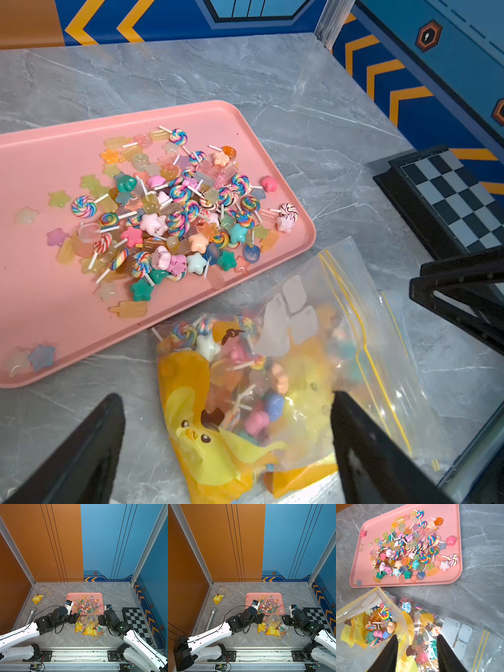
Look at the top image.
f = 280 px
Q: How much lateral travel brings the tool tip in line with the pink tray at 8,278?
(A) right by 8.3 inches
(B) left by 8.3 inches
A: B
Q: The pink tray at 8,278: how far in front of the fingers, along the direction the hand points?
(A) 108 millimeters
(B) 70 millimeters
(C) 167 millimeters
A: C
